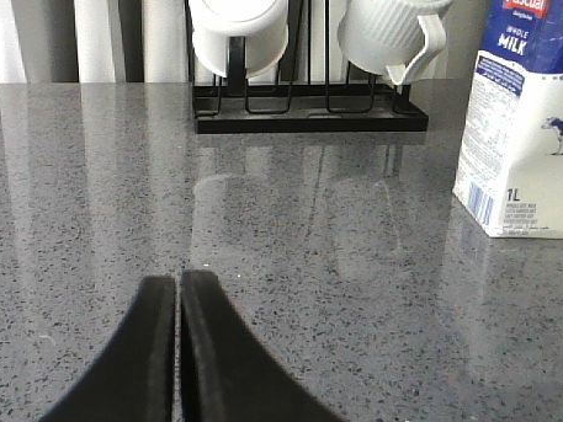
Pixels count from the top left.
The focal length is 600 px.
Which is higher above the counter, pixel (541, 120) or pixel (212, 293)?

pixel (212, 293)

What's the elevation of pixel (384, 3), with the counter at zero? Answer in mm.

122

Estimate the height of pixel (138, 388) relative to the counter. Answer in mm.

139

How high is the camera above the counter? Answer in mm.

193

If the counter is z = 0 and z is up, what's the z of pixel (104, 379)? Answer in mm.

139

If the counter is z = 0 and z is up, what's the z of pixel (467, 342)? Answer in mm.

0

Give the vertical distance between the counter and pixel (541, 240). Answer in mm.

0

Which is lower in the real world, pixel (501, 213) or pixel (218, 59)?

pixel (501, 213)

